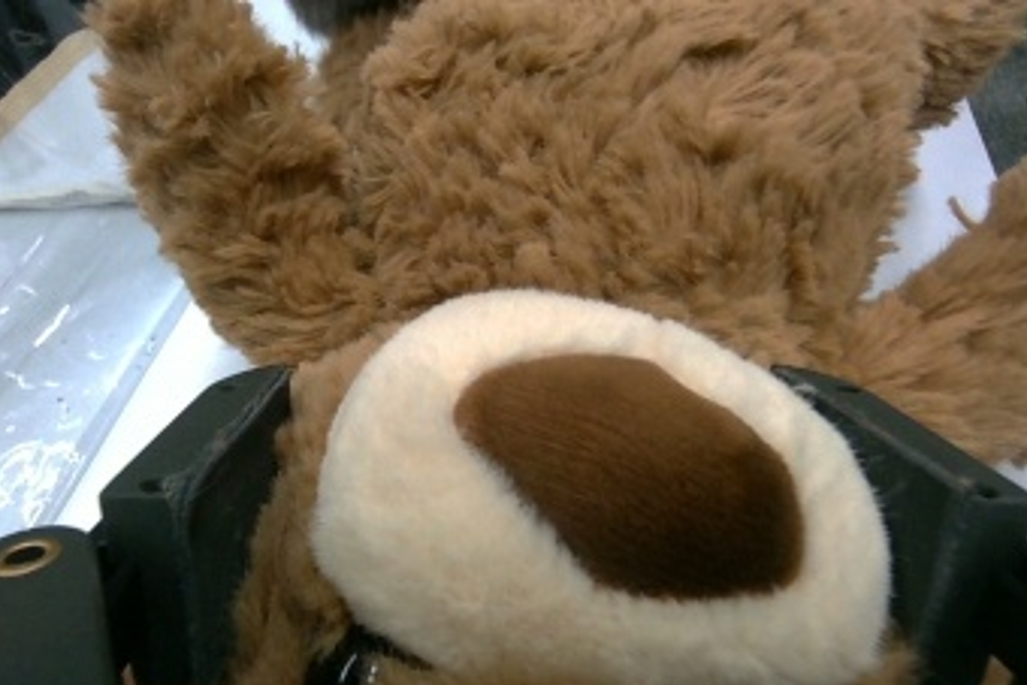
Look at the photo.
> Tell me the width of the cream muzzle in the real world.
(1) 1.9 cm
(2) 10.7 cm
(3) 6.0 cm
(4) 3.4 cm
3
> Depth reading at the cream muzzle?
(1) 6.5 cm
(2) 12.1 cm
1
